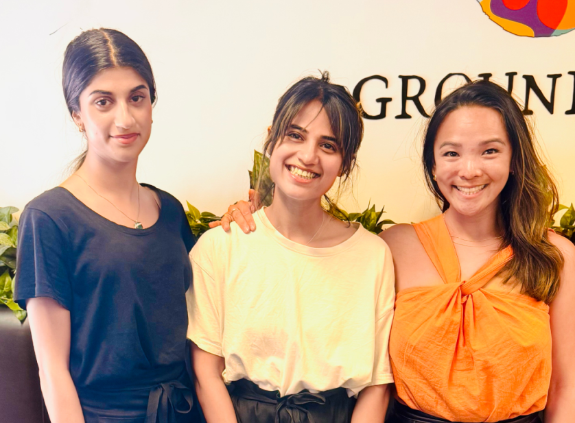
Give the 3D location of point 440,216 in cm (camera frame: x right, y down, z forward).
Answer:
(44, 2, 150)

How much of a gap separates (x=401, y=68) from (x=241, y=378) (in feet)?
3.80

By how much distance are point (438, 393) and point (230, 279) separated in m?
0.61

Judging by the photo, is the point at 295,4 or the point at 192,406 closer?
the point at 192,406

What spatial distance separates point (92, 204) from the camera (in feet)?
4.10

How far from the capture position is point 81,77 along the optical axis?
1.22 m

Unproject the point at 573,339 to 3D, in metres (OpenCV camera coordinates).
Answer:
(0.79, 0.35, 1.42)

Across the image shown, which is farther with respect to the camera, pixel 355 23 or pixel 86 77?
pixel 355 23

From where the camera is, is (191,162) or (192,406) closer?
(192,406)

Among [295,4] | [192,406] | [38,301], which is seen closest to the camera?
[38,301]

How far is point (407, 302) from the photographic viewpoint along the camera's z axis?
4.55 feet

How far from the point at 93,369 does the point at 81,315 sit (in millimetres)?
132

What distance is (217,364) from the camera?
4.44 ft

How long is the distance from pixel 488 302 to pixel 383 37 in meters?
0.97

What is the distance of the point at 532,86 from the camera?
1.83 m

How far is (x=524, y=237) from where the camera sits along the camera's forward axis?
140 cm

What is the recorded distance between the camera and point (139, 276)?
1.26 meters

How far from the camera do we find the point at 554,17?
1792 millimetres

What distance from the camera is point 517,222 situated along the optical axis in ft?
4.63

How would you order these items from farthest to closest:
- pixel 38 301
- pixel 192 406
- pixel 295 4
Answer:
pixel 295 4, pixel 192 406, pixel 38 301

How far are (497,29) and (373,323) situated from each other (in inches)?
46.0

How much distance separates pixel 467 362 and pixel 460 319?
0.36ft

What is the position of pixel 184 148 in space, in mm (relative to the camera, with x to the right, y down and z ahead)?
(-364, -224, 1847)
